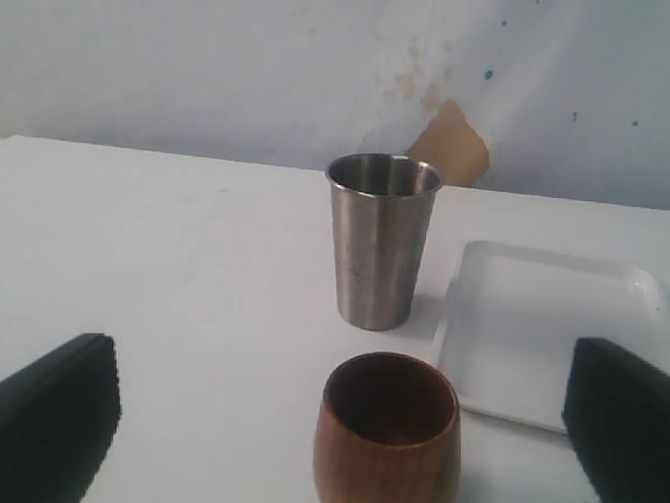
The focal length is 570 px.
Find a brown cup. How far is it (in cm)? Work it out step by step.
Position in the image: (386, 451)
Edges: (315, 435), (458, 435)
Size in the image = 458 − 315 = 143 px
Actual size ≈ 6.4 cm
Depth = focal length × actual size / size in the image = 570 × 6.4 / 143 = 25.5 cm
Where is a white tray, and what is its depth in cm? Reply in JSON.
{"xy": [519, 304], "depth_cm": 47.7}
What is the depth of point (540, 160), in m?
0.747
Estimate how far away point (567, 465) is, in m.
0.330
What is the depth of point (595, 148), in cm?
72.7
